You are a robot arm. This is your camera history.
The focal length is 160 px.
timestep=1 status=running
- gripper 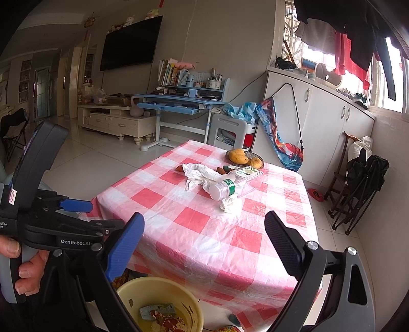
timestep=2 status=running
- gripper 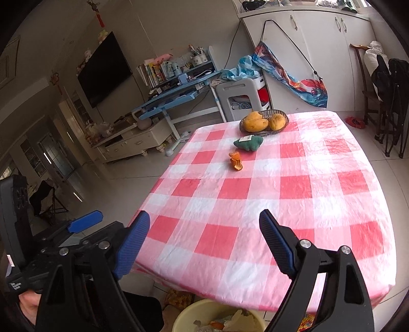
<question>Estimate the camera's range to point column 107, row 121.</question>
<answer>Around 2.2 metres.</answer>
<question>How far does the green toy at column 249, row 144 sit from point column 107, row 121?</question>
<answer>Around 2.7 metres.</answer>
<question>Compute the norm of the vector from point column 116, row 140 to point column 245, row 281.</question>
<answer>Around 2.3 metres.</answer>
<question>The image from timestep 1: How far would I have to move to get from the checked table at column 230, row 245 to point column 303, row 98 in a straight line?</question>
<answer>Around 1.3 metres.</answer>
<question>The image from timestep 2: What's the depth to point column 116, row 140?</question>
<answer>Around 2.0 metres.</answer>
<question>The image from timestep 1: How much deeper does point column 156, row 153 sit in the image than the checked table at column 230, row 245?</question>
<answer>Around 1.3 metres.</answer>
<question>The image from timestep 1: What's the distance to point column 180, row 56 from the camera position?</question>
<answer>Around 1.4 metres.</answer>
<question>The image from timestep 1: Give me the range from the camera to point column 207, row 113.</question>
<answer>Around 1.6 metres.</answer>
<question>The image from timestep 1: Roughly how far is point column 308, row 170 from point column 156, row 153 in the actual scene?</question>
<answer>Around 1.5 metres.</answer>
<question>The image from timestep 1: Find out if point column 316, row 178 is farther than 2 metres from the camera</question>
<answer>No.</answer>
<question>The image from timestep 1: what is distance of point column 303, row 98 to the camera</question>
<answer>Around 1.0 metres.</answer>
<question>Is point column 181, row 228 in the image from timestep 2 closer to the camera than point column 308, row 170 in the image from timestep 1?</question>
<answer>Yes.</answer>
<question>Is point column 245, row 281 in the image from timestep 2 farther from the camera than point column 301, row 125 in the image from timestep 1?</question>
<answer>No.</answer>
